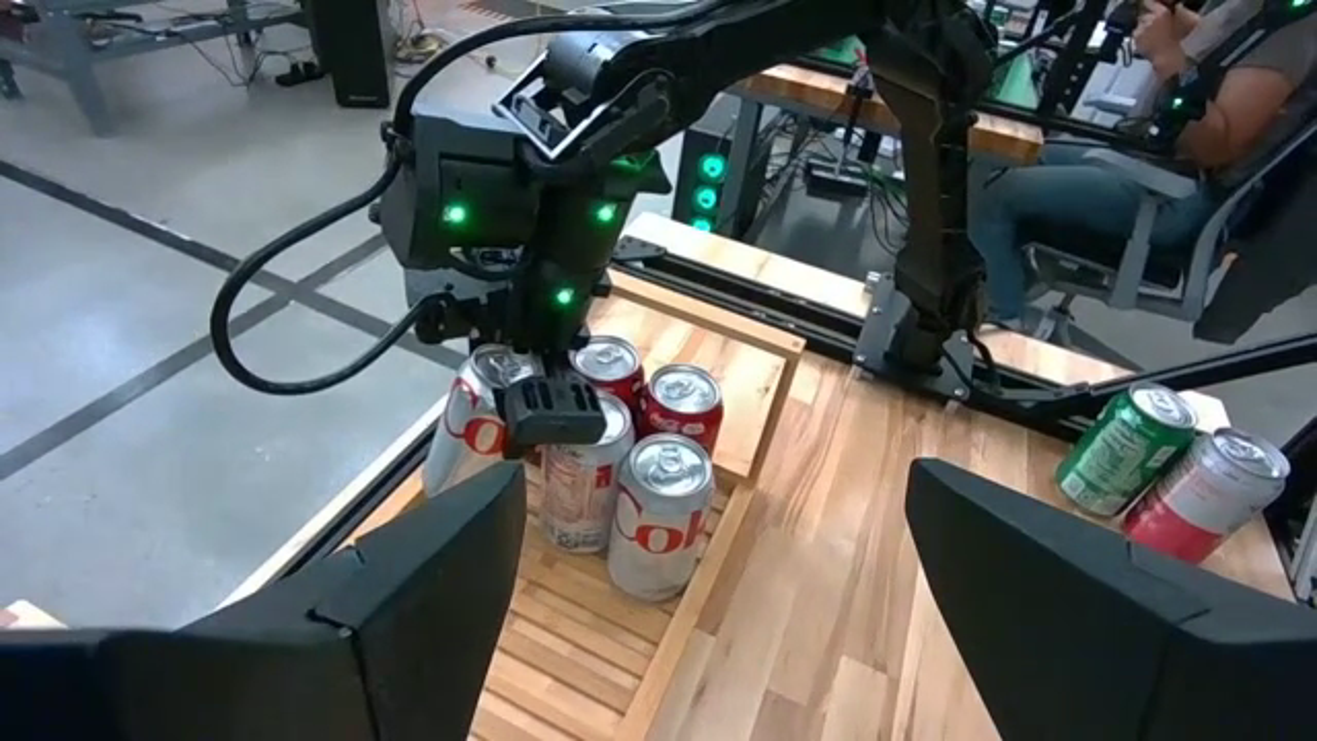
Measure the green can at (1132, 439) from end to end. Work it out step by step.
Real size: about 12.6 cm
Opposite edges: (1072, 500), (1177, 395)
Size in pixels = sqrt((1177 - 1072)^2 + (500 - 395)^2) = 148 px
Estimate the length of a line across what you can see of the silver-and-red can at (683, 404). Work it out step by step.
Real size: about 6.0 cm
Opposite edges: (644, 393), (723, 415)
Size in pixels = sqrt((723 - 644)^2 + (415 - 393)^2) = 82 px
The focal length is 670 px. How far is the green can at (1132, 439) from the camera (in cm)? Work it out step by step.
Distance = focal length * real size / size in pixels = 670 * 12.6 / 148 = 57.0 cm
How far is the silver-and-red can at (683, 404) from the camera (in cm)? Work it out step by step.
Distance = focal length * real size / size in pixels = 670 * 6.0 / 82 = 49.0 cm
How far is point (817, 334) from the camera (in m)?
0.770
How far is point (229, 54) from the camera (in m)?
3.378
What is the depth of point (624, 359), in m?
0.516
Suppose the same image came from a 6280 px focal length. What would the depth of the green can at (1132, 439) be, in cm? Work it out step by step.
Distance = focal length * real size / size in pixels = 6280 * 12.6 / 148 = 534.6 cm
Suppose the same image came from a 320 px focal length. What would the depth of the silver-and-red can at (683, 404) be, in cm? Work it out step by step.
Distance = focal length * real size / size in pixels = 320 * 6.0 / 82 = 23.4 cm
